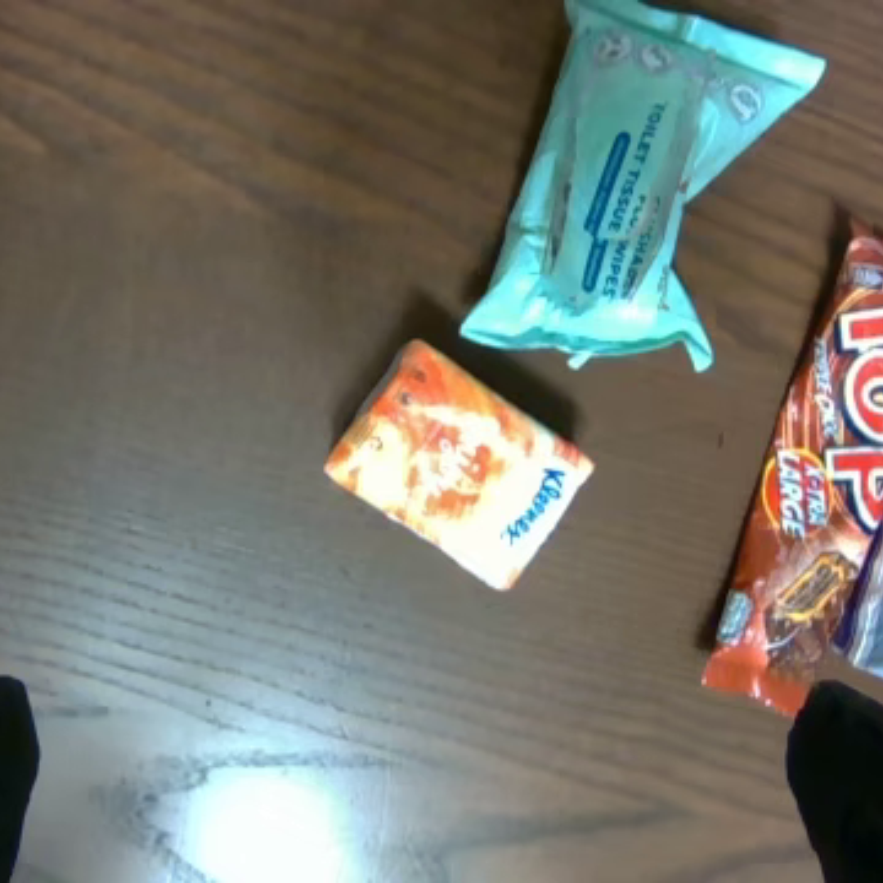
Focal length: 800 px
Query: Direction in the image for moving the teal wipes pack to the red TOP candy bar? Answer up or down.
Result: Down.
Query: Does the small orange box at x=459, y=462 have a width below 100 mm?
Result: Yes.
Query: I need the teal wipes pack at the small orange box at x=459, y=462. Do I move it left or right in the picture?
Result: Left.
